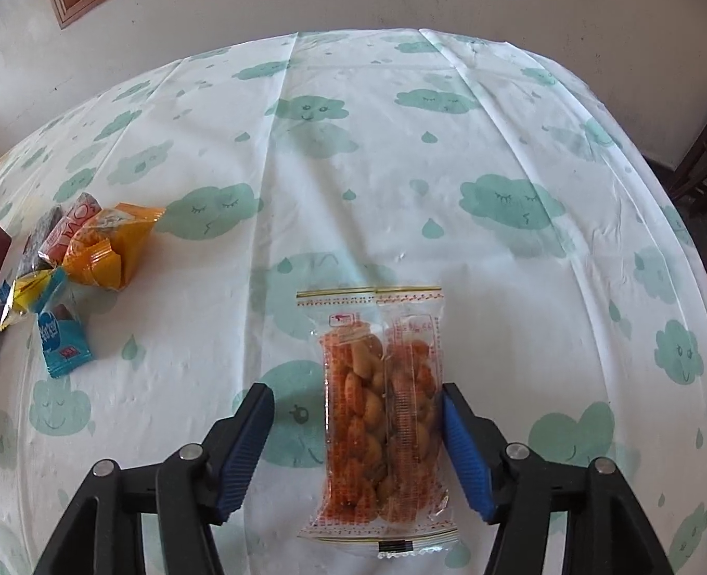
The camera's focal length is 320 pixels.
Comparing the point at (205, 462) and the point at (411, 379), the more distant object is the point at (411, 379).
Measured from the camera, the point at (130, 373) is 0.127 m away.
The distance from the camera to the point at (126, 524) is 0.043 m.
